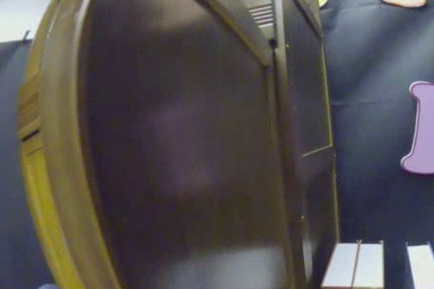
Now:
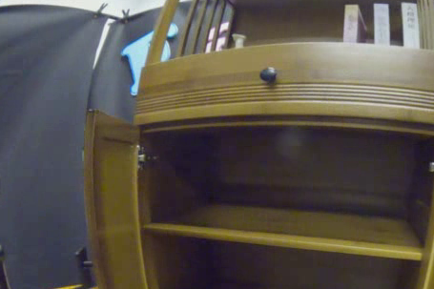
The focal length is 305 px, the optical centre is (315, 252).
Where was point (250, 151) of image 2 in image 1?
hidden
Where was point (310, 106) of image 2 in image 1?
hidden
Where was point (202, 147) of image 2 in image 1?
hidden
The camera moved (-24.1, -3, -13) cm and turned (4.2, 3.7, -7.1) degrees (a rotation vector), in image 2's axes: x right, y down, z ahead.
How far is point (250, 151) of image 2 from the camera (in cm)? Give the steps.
Match in image 1: hidden, so can't triangulate
Estimated depth ~ 80.9 cm
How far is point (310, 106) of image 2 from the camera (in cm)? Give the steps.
Match in image 1: hidden, so can't triangulate
Estimated depth ~ 42.2 cm
